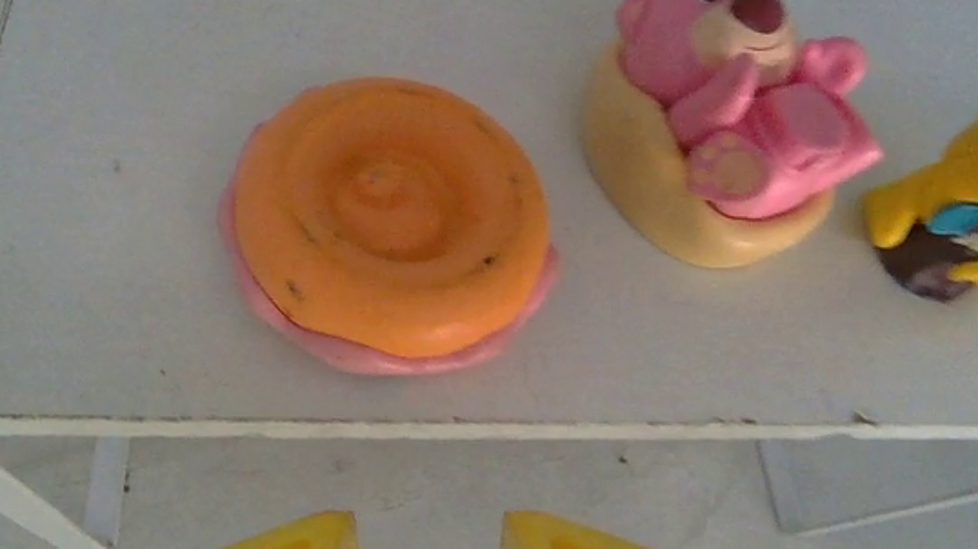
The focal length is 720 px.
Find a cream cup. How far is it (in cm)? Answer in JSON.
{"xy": [726, 133], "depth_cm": 13.5}
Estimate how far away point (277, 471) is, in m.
0.274
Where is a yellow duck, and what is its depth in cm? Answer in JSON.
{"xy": [953, 206], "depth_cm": 15.1}
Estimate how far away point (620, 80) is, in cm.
15.3
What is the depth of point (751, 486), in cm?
31.7
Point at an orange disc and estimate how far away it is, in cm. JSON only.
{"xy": [389, 217], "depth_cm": 12.6}
